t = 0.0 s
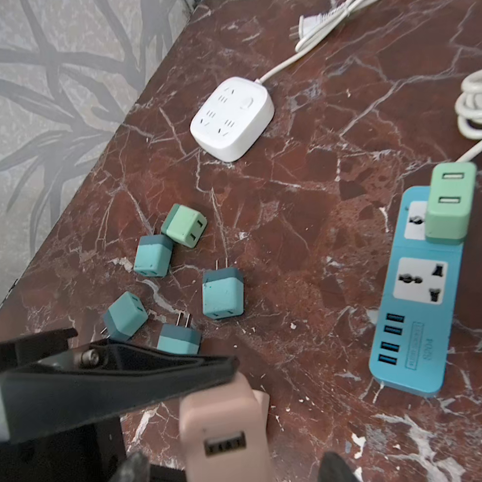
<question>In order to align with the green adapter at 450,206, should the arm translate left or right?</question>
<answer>right</answer>
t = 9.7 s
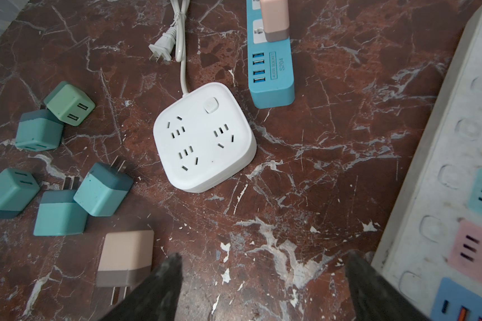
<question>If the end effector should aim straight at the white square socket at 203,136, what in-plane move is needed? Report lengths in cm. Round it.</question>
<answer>left by 6 cm, up by 1 cm</answer>
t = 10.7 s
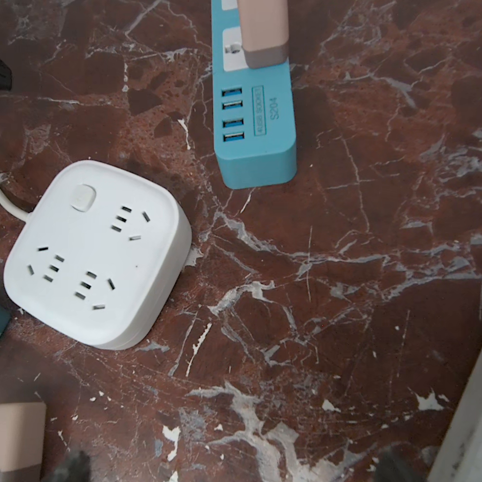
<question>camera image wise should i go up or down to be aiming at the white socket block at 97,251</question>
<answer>up</answer>
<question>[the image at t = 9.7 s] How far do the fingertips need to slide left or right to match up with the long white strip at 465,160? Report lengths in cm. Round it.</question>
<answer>right by 16 cm</answer>
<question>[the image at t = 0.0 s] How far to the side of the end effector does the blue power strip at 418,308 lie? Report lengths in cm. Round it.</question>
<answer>right by 15 cm</answer>
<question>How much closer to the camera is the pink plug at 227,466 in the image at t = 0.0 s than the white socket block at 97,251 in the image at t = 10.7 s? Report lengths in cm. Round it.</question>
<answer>10 cm</answer>
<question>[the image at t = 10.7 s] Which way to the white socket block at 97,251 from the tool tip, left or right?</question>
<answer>left</answer>
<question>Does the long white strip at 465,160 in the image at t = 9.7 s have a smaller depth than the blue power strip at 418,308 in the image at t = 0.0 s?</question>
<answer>yep</answer>
